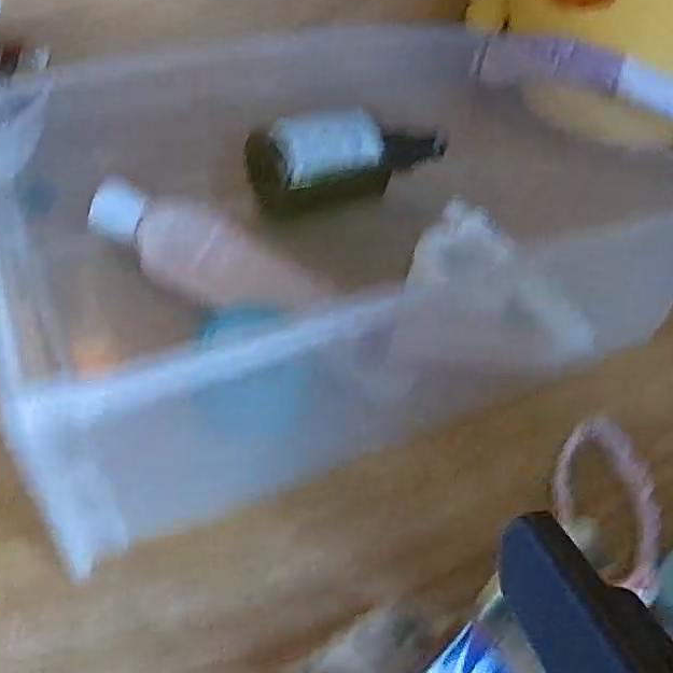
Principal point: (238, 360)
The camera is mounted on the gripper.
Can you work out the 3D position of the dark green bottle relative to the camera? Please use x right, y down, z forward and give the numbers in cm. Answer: (3.0, -7.0, 25.9)
